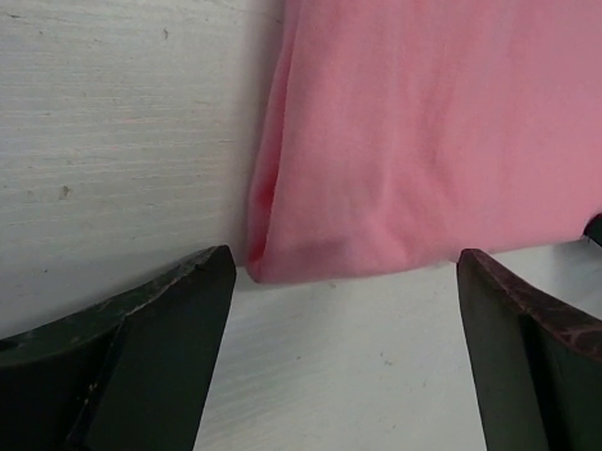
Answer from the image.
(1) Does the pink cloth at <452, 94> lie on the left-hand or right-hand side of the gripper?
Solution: right
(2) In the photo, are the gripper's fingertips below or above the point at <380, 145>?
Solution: below
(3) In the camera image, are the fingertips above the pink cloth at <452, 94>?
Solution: no
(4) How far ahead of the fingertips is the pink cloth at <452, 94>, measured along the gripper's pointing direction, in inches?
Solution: 2.7 inches
